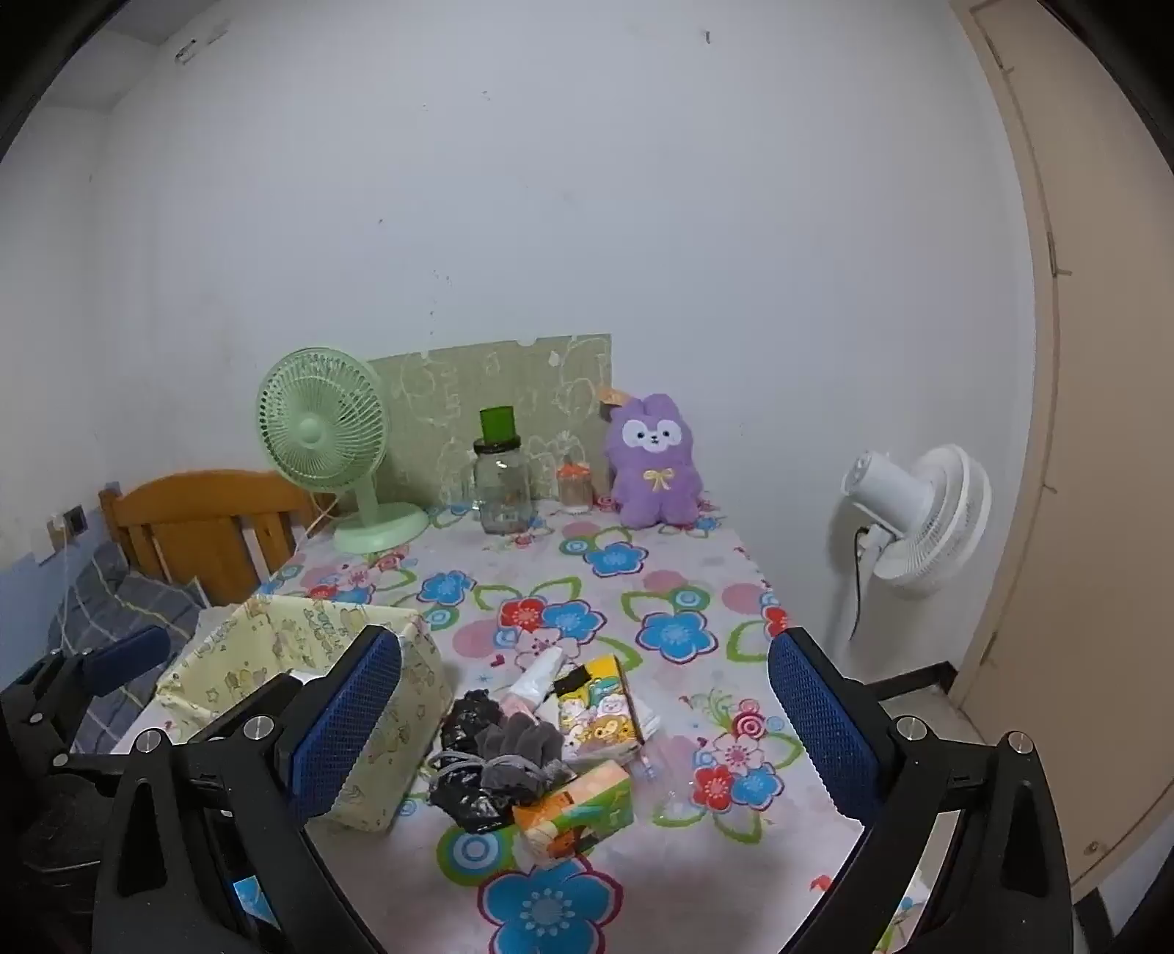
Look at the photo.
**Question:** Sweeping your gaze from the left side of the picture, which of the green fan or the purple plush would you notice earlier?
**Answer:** the green fan

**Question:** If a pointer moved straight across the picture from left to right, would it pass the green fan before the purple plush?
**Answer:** yes

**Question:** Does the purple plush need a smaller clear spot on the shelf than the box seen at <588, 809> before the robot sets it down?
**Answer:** no

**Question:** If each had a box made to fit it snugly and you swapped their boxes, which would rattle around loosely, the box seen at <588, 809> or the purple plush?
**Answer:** the box

